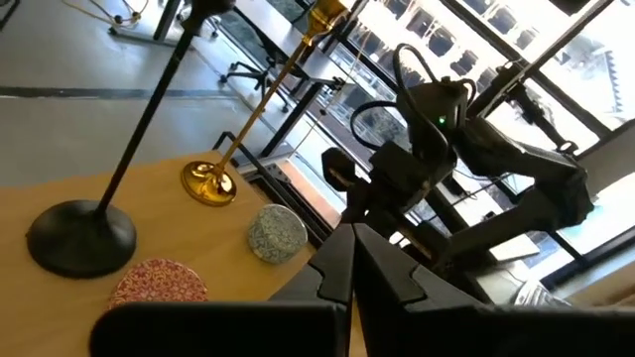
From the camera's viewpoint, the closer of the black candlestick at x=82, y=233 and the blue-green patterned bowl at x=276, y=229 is the black candlestick.
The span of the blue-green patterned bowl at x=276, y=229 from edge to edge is 6.3 centimetres.
